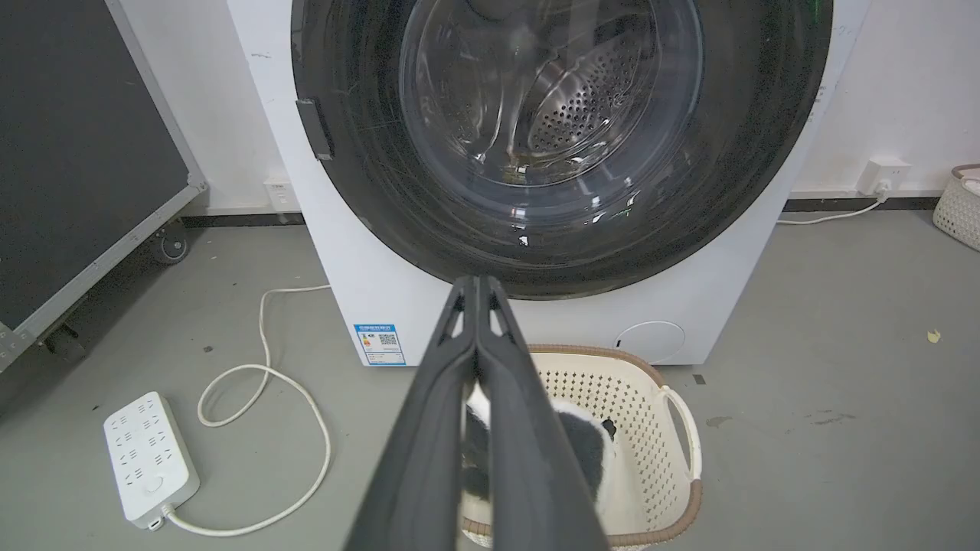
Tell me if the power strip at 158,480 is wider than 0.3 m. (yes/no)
no
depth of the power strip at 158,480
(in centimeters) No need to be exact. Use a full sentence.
The camera sees the power strip at 158,480 at a depth of 54 cm.
